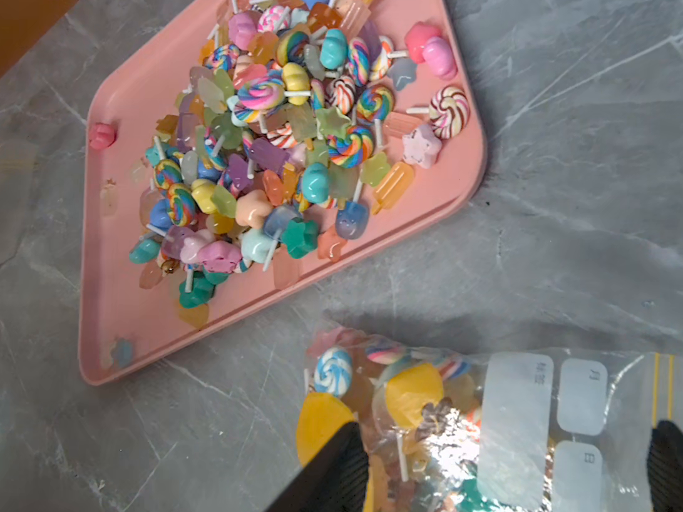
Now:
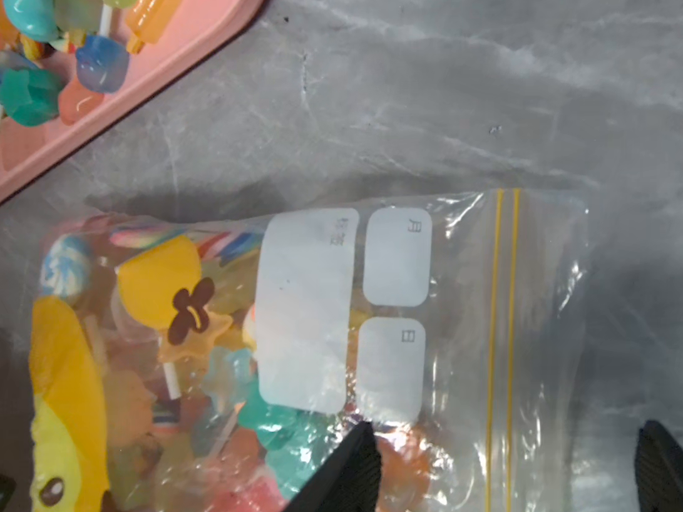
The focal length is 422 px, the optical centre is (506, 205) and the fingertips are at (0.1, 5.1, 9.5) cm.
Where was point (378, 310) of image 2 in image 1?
[568, 435]
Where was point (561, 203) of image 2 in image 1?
out of view
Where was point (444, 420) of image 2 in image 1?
out of view
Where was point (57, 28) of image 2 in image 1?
[330, 197]
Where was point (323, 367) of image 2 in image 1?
[527, 474]
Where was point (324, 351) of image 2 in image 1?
[528, 462]
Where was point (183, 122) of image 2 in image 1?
[404, 265]
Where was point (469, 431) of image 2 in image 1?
out of view
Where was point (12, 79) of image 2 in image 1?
[294, 228]
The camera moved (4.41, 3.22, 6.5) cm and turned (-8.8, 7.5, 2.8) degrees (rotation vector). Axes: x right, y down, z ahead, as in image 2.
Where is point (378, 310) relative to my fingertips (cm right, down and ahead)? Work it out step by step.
Match in image 1: (568, 435)
Lens distortion: small
Without the rotation = (568, 435) rotated by (8.8, -7.5, -2.8) degrees = (519, 353)
Disparity in x = 519 - 378 = 141 px
Pixels from centre = 519 - 506 = 13 px
Depth = (focal length * move right - pixels from centre * move ahead) / disparity = (422 * 4.41 - 13 * 6.5) / 141 = (1861.02 - 84.5) / 141 = 1776.52 / 141 = 12.6 cm
Right of the camera ≈ -3.8 cm
Down from the camera ≈ 2.9 cm
From the fingertips = (right, down, depth) - fingertips = (-3.8, 2.9, 12.6) - (0.1, 5.1, 9.5) = (-3.9, -2.2, 3.1) cm
Would closing now pinch that exact spot? no
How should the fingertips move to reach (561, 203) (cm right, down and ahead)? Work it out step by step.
Match in image 1: out of view, so can't triangulate
Depth ≈ 13.1 cm
Right of the camera = (x - centre x) * depth / focal length = (561 - 506) * 13.1 / 422 = 1.7 cm
Down from the camera = (y - centre y) * depth / focal length = (203 - 205) * 13.1 / 422 = -0.1 cm
From the fingertips = (right, down, depth) - fingertips = (1.7, -0.1, 13.1) - (0.1, 5.1, 9.5) = (1.6, -5.2, 3.6) cm
Would closing now pinch that exact spot? no
